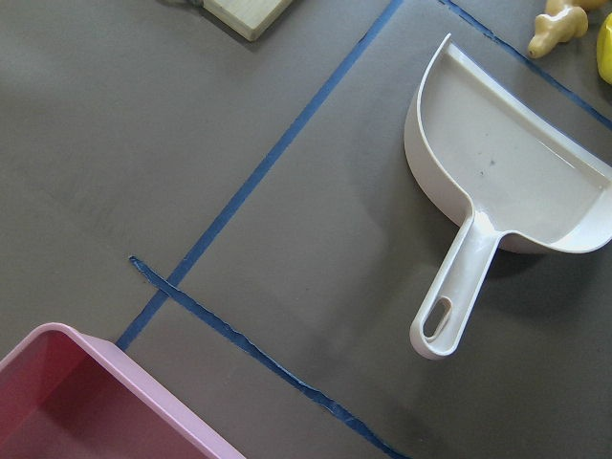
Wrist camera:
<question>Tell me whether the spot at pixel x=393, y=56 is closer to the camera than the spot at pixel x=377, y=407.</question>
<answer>no</answer>
